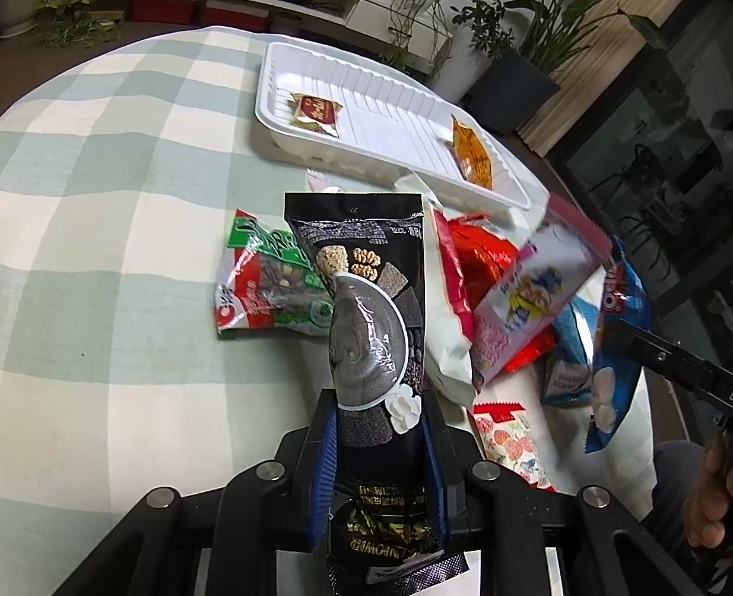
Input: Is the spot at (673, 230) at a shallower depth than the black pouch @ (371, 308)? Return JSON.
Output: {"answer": false}
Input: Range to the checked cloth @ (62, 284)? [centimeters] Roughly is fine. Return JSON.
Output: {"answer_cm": 14}
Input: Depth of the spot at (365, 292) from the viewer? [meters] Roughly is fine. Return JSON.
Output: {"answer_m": 0.12}
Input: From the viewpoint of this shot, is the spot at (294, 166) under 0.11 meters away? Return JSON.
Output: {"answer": false}
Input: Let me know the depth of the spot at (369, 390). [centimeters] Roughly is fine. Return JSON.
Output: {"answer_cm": 11}
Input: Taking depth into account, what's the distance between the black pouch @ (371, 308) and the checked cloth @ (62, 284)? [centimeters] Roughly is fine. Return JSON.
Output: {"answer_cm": 15}
